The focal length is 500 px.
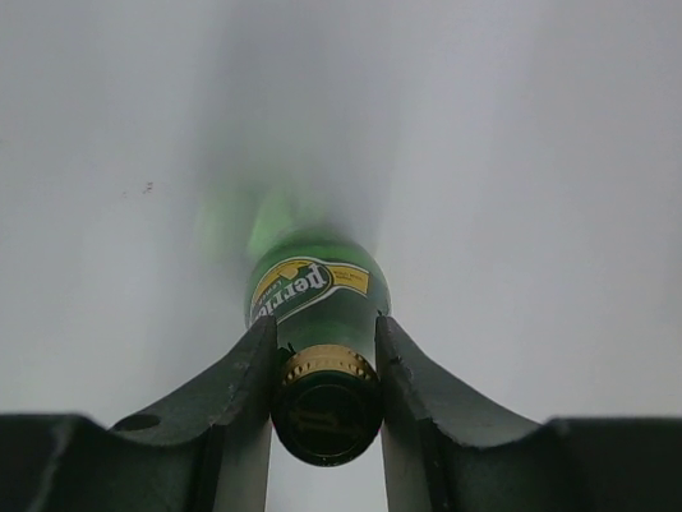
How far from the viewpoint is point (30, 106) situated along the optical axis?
277mm

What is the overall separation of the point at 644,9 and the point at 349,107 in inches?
6.98

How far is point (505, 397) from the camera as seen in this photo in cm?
31.5

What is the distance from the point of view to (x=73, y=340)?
29.6 cm

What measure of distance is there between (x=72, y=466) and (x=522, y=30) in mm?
311

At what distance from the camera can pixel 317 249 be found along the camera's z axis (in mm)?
216

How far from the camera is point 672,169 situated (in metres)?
0.30

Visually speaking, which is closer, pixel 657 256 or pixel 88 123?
pixel 88 123

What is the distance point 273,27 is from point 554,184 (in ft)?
0.61

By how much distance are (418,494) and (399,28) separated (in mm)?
261

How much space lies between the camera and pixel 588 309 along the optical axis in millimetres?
310

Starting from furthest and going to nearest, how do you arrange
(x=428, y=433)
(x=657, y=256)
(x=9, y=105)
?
1. (x=657, y=256)
2. (x=9, y=105)
3. (x=428, y=433)

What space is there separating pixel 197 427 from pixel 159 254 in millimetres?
238

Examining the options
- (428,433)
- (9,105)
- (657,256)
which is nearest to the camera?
(428,433)

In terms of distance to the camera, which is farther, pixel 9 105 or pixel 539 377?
pixel 539 377

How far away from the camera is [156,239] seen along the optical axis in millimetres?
290

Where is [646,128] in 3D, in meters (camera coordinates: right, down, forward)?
(0.181, -0.075, 0.296)

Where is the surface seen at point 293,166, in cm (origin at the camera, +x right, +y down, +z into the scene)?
(-2.8, -5.1, 28.8)

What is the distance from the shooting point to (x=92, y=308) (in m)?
0.29

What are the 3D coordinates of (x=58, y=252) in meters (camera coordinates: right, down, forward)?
(-0.166, -0.002, 0.288)

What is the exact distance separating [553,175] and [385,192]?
0.10m

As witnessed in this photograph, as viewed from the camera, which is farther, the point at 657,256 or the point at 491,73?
the point at 657,256

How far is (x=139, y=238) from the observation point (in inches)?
11.39
